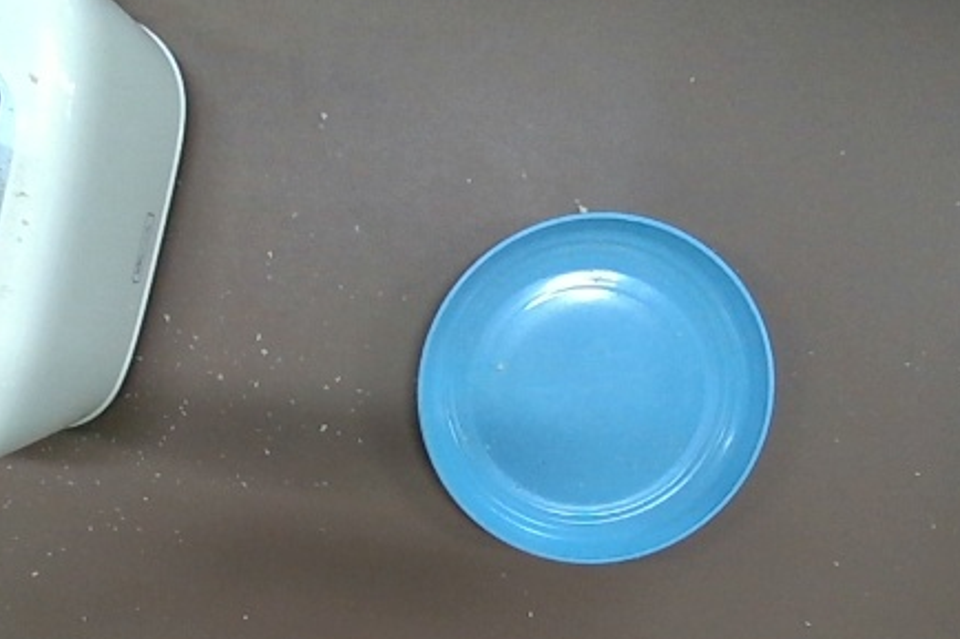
- Does the blue plate seen at 598,361 measure less than 9 cm from side to side?
[A] Yes [B] No
- [B]
